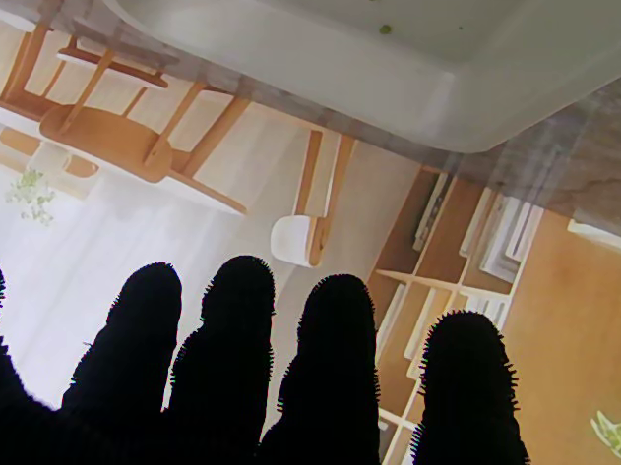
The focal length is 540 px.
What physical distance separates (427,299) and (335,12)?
279 millimetres

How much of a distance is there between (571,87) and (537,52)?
3.6cm

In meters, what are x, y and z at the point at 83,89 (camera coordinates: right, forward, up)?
(-0.262, 0.582, 0.166)

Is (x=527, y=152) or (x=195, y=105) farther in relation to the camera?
(x=195, y=105)

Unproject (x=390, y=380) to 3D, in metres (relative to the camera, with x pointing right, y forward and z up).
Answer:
(0.062, 0.470, -0.122)

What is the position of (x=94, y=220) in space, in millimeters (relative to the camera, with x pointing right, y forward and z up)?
(-218, 517, 12)

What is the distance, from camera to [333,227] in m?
0.52

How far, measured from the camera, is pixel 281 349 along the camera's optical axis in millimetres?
476

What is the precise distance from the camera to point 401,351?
18.88 inches

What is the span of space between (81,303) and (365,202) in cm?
28.8

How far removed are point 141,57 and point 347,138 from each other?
0.24 m

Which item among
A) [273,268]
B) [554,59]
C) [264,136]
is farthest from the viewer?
[264,136]

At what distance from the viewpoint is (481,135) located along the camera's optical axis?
0.29 metres

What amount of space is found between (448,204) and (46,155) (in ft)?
1.36

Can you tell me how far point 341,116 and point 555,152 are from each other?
17.7 cm

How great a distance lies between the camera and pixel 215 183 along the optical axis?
1.745 ft

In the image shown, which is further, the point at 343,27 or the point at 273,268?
the point at 273,268

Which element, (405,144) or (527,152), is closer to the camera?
(527,152)

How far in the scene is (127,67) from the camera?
58.4 cm

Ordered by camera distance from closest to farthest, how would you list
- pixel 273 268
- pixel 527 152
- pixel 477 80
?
pixel 477 80, pixel 527 152, pixel 273 268

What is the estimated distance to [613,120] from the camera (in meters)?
0.32

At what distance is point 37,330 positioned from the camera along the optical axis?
47.7cm

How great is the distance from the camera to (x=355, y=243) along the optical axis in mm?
515
